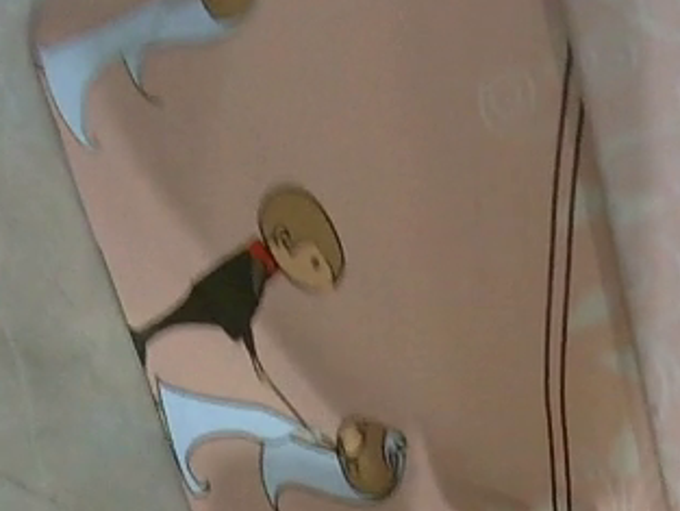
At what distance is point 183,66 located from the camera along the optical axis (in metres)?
0.10

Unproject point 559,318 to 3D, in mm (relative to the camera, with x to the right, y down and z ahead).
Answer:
(23, 6, 86)

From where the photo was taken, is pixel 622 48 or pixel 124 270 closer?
pixel 622 48

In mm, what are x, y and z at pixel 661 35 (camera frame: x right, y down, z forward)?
(28, -19, 75)

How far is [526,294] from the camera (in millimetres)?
88

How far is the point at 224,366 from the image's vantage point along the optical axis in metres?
0.11

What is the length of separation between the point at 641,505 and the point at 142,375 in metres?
0.07

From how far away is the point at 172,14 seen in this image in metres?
0.10

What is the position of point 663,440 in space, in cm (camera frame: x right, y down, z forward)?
(3.3, 1.9, 8.3)

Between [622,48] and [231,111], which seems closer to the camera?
[622,48]

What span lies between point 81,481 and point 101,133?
0.04 metres

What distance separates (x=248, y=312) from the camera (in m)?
0.11

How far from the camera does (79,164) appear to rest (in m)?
0.12

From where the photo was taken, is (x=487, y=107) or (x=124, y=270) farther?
(x=124, y=270)

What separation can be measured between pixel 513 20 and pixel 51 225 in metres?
0.07

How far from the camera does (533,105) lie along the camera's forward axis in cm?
8.3

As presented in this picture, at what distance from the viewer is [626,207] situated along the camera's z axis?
3.14 inches

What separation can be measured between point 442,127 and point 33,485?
0.212 feet

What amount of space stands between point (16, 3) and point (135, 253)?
3.5cm

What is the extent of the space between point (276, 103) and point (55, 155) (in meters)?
0.04

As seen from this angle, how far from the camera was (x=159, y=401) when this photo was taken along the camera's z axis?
123mm
